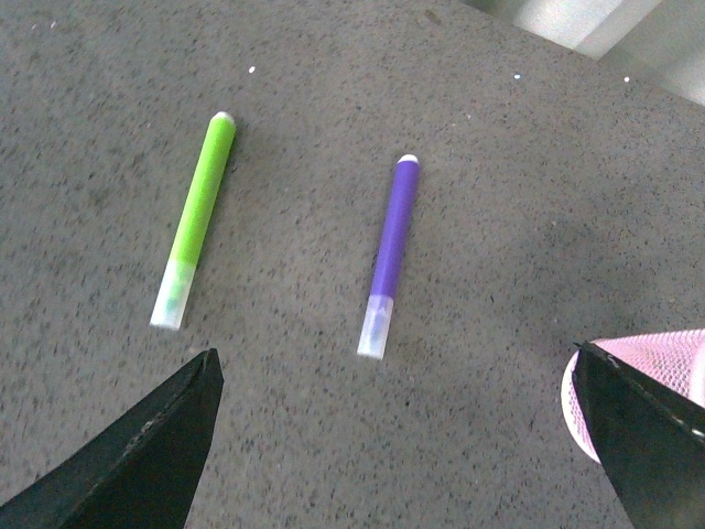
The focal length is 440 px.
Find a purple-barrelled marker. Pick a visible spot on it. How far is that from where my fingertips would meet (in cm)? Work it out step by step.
Where the fingertips would meet: at (390, 363), depth: about 10.2 cm
Purple-barrelled marker: at (378, 316), depth: about 25.7 cm
Ahead = object depth - fingertip depth = 25.7 - 10.2 = 15.5 cm
Right of the fingertips: about 0.7 cm
Down from the fingertips: about 0.5 cm
Total distance = sqrt(ahead^2 + right^2 + down^2) = sqrt(15.5^2 + 0.7^2 + 0.5^2) = 15.5 cm
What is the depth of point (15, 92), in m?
0.252
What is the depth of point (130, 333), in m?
0.230
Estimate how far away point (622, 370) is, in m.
0.087
